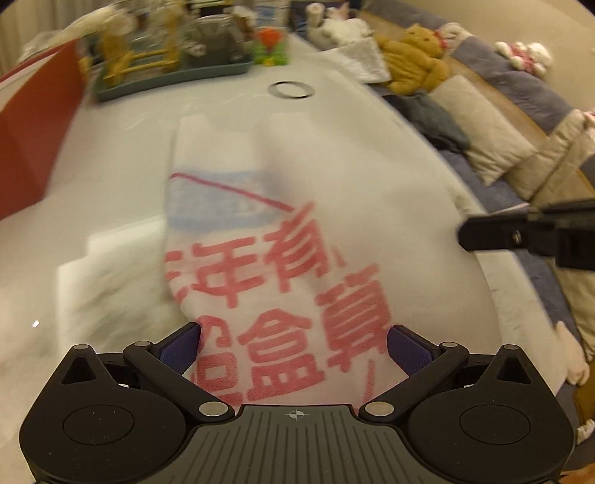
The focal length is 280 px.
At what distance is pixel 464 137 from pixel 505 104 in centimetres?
29.9

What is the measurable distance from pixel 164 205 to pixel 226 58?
28.8 cm

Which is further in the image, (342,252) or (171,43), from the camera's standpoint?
(171,43)

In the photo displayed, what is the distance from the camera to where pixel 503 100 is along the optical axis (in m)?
0.84

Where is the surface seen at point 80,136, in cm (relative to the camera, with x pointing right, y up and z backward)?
(-24.2, 12.4, -23.1)

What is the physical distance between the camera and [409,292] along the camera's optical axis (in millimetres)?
171

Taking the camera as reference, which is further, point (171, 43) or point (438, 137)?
point (438, 137)

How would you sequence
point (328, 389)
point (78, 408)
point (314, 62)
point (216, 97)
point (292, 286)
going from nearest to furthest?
point (78, 408)
point (328, 389)
point (292, 286)
point (216, 97)
point (314, 62)

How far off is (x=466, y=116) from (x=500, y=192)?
339 mm

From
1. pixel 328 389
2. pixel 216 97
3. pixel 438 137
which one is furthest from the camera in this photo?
pixel 438 137

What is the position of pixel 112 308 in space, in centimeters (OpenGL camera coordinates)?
(-11.2, -3.8, -14.0)

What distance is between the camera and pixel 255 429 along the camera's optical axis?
50 mm

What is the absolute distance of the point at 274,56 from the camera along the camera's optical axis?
0.38m

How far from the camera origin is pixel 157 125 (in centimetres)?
24.8

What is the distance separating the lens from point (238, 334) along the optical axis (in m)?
0.14

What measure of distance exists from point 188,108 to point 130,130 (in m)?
0.07

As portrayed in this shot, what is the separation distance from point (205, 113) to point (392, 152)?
0.20 metres

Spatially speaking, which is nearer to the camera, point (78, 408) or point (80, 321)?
point (78, 408)

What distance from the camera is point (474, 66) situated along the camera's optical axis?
93.8cm

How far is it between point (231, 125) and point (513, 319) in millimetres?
314

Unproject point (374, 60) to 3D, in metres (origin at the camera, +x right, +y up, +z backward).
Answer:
(0.361, 0.863, -1.100)

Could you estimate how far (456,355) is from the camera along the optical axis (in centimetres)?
8.0

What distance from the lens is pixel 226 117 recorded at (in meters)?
0.27
